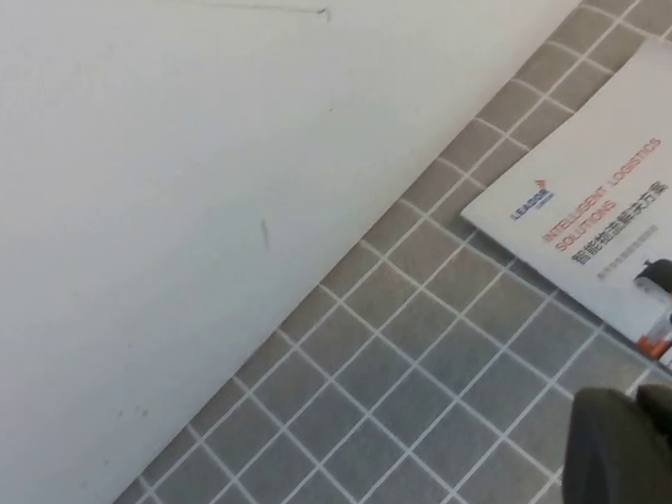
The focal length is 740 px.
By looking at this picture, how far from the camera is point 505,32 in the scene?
60.0 centimetres

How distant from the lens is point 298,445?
535 millimetres

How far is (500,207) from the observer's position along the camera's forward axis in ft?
1.936

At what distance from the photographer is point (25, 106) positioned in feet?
1.081

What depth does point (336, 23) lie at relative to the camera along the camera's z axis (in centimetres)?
45.3

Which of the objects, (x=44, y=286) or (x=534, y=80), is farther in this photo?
(x=534, y=80)

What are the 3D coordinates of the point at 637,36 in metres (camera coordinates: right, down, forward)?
(0.260, -0.187, 0.647)

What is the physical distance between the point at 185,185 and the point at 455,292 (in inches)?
9.17

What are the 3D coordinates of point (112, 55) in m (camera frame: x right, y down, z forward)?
(-0.104, -0.092, 0.348)

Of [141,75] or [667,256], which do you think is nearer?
[141,75]

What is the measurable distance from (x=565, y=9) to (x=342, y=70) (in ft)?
0.897

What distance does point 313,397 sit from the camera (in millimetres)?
553

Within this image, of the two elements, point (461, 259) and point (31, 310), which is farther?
point (461, 259)

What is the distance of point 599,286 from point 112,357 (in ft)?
1.101

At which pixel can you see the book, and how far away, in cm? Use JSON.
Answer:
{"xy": [633, 233], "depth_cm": 54.3}

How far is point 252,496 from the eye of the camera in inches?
20.67

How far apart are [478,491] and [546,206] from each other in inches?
8.88

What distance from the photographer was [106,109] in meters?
0.363
